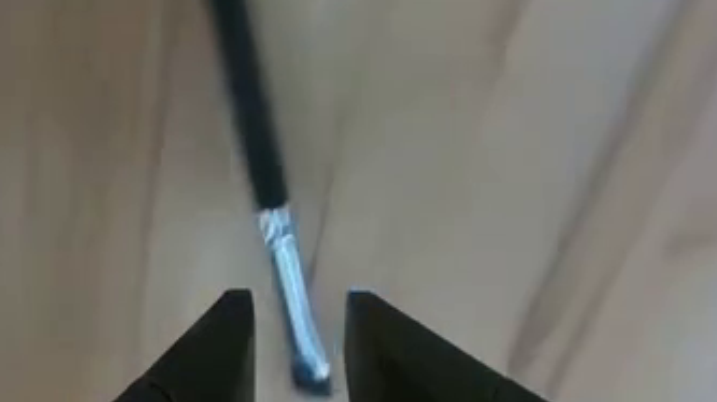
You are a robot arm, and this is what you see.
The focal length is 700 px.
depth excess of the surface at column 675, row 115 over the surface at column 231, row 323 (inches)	1.5
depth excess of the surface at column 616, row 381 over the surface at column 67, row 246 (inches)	1.6
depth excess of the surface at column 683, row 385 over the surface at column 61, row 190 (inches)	1.9
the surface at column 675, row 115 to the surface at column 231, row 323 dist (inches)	3.3
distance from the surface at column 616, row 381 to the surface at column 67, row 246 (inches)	4.5
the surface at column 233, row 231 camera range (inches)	4.8
